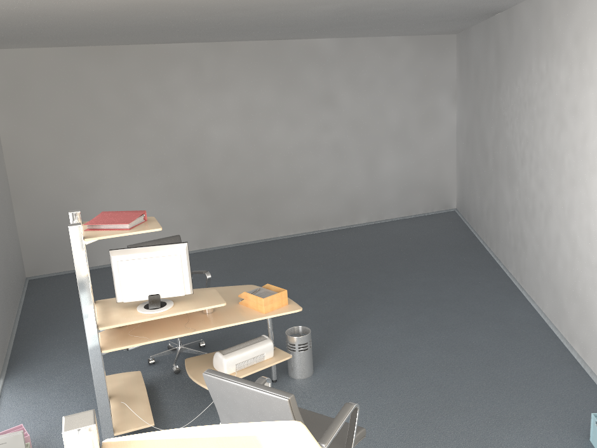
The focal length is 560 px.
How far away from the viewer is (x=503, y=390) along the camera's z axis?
420 centimetres

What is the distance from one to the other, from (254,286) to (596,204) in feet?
8.78

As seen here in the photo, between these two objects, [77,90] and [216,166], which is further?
[216,166]

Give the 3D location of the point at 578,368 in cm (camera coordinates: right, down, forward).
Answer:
(221, 114, 444)

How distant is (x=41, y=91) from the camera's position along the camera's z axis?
7263 millimetres

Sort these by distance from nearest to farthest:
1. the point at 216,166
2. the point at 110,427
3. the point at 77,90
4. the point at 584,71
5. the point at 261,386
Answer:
the point at 261,386 < the point at 110,427 < the point at 584,71 < the point at 77,90 < the point at 216,166

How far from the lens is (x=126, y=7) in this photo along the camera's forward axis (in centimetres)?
447

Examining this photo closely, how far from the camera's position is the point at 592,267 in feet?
14.0

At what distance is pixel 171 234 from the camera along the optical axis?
27.0ft

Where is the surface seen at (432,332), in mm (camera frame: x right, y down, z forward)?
(1249, 1009, 5236)

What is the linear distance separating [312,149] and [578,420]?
230 inches

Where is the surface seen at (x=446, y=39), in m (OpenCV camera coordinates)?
(2.44, -3.05, 9.29)

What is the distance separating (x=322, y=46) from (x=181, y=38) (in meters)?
2.34

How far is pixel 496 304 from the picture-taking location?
5793 mm

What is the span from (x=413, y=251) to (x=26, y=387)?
4.99 metres

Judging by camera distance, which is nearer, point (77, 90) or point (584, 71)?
point (584, 71)

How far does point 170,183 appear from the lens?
810 cm

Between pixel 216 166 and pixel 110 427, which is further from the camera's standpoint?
pixel 216 166

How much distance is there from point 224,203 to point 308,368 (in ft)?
14.2

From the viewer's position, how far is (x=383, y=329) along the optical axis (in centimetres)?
537

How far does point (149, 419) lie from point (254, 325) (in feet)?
6.24

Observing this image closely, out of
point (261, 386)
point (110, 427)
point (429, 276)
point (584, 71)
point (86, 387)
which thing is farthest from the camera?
point (429, 276)

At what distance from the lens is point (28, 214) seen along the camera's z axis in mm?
7499
